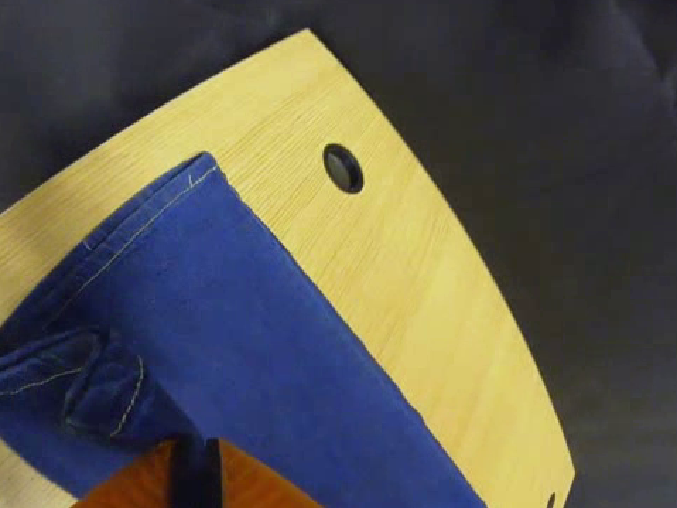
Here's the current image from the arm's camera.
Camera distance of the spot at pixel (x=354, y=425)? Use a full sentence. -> The spot at pixel (x=354, y=425) sits 0.356 m from the camera.
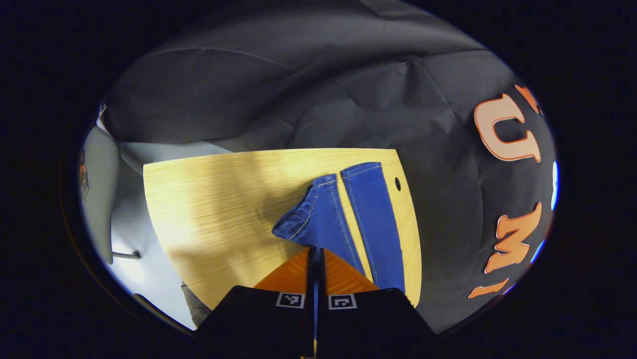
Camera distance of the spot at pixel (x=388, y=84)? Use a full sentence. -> The spot at pixel (x=388, y=84) sits 0.500 m from the camera.
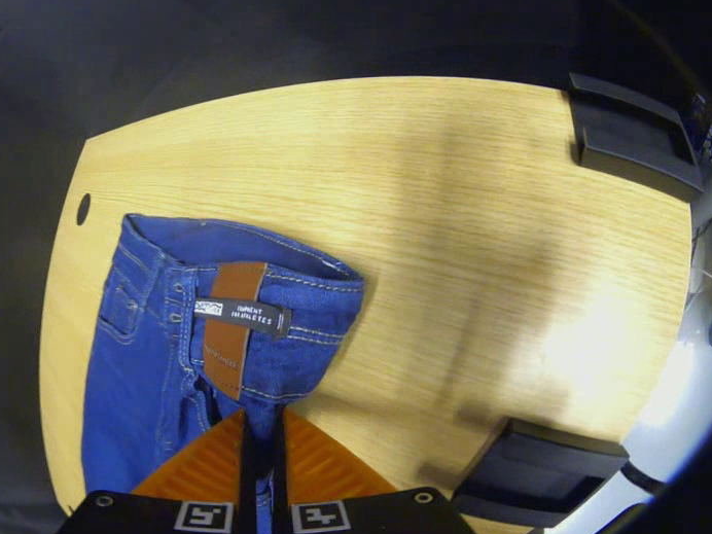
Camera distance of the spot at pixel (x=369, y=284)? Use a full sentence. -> The spot at pixel (x=369, y=284) sits 0.174 m from the camera.
